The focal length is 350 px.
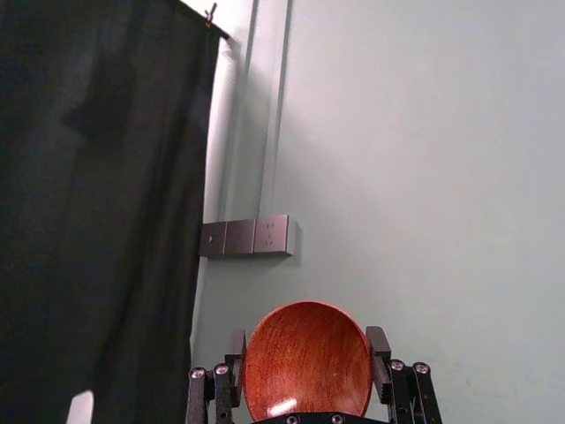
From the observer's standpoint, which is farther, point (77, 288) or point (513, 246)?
point (77, 288)

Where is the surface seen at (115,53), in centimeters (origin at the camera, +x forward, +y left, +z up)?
(87.5, 42.3, 40.5)

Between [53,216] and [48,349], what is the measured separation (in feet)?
0.865

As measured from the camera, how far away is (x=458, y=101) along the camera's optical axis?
0.687 m

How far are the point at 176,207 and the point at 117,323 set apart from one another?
1.009ft

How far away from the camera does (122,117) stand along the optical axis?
2.848 feet

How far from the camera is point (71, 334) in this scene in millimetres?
702

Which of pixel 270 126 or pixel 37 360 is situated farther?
pixel 270 126

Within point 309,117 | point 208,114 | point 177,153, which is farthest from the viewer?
point 208,114

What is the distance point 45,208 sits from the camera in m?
0.714

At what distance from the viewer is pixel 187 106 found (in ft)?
3.325

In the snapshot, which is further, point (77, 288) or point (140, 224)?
point (140, 224)

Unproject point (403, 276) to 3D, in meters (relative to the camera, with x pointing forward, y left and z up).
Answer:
(0.654, -0.230, -0.119)

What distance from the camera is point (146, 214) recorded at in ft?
2.795

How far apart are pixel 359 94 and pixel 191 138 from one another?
487mm

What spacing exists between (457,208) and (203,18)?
93.8cm

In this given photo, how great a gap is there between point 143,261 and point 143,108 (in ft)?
1.329

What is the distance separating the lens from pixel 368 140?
0.769 metres

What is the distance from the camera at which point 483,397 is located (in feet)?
1.786

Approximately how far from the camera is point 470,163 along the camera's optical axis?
2.122 ft

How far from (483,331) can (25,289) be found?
0.833 m

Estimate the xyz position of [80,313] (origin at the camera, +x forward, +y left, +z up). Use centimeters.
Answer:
(71.8, 41.9, -20.9)

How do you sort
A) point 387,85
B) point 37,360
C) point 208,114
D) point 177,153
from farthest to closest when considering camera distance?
1. point 208,114
2. point 177,153
3. point 387,85
4. point 37,360
